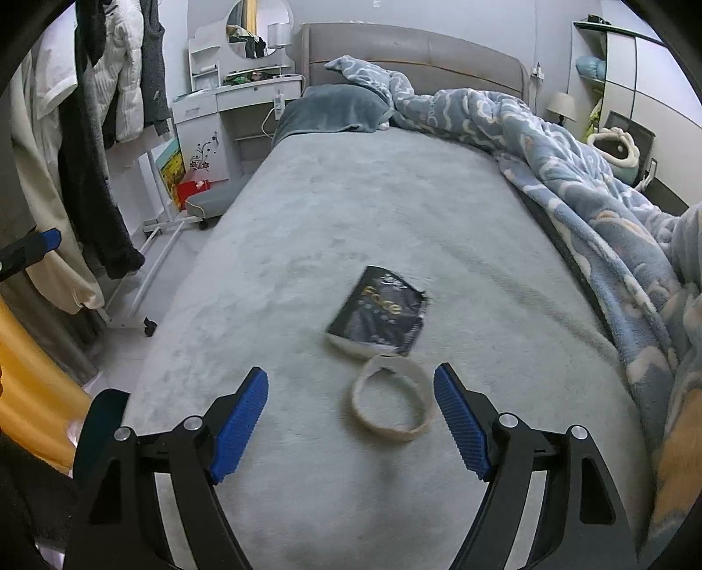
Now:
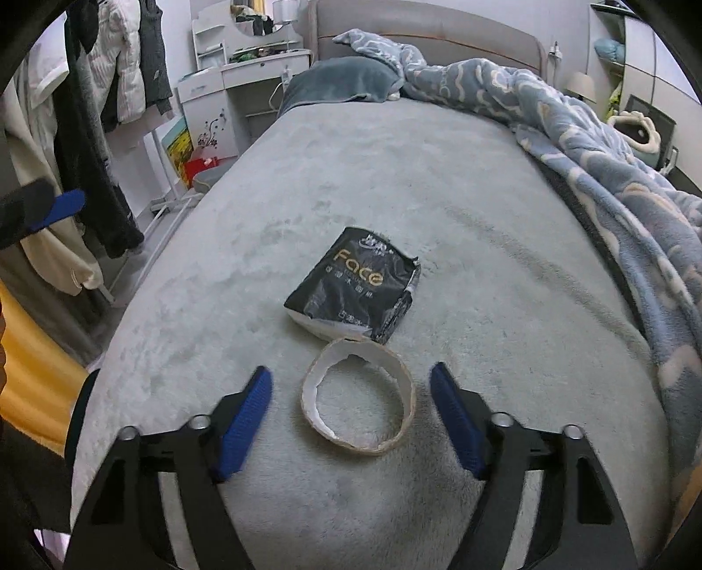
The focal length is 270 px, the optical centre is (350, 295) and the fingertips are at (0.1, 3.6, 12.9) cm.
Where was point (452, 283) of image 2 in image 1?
[452, 310]
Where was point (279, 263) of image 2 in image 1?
[309, 294]
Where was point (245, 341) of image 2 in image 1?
[291, 361]
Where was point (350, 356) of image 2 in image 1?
[381, 369]
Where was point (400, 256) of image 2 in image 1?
[412, 290]
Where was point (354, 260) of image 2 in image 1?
[377, 294]
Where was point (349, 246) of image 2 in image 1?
[373, 283]
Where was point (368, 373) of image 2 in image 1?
[394, 381]
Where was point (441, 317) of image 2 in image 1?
[445, 336]
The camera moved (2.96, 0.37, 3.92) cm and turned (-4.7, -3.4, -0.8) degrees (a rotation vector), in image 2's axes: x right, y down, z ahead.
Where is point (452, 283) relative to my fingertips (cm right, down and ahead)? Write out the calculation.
Match in image 1: (452, 310)
Lens distortion: too large to triangulate
Depth ≈ 16.8 cm
Right of the camera ≈ 6.6 cm
Down from the camera ≈ -0.8 cm
Offset = (right, down, depth) − fingertips = (6.6, -0.8, 16.8) − (0.1, 3.6, 12.9) = (6.5, -4.4, 3.9) cm
Would the fingertips close on that exact spot? no
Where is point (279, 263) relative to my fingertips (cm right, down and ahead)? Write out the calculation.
Match in image 1: (309, 294)
Lens distortion: small
Without the rotation = (309, 294) rotated by (4.7, 3.4, 0.8) degrees = (325, 271)
Parallax in x = 325 − 279 = 46 px
Pixels from centre = 325 − 350 = -25 px
Depth = (focal length × move right − pixels from centre × move ahead) ÷ parallax = (270 × 2.96 − (-25) × 3.92) ÷ 46 = (799.2 − (-98)) ÷ 46 = 897.2 ÷ 46 = 19.5 cm
Right of the camera ≈ -5.3 cm
Down from the camera ≈ -2.4 cm
Offset = (right, down, depth) − fingertips = (-5.3, -2.4, 19.5) − (0.1, 3.6, 12.9) = (-5.4, -6.0, 6.6) cm
Would the fingertips close on that exact spot? no
